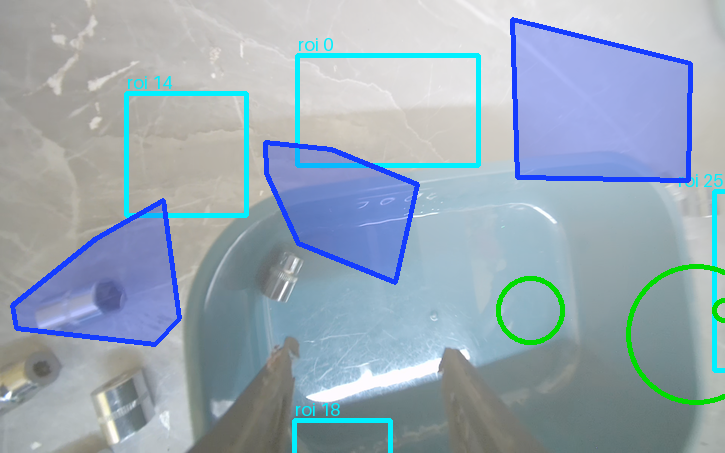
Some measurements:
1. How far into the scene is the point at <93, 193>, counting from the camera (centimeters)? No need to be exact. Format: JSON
{"value_cm": 14}
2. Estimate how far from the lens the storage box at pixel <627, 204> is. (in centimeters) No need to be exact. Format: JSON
{"value_cm": 14}
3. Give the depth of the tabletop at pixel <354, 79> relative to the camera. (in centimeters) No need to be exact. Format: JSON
{"value_cm": 17}
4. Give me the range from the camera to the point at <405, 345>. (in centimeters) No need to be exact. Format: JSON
{"value_cm": 17}
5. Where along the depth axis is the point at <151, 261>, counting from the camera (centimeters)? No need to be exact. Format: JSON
{"value_cm": 14}
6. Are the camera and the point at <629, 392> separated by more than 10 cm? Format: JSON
{"value": true}
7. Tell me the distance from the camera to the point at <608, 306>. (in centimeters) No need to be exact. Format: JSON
{"value_cm": 17}
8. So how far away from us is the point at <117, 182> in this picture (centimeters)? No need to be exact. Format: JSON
{"value_cm": 14}
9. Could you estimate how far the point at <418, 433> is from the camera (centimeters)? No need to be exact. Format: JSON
{"value_cm": 17}
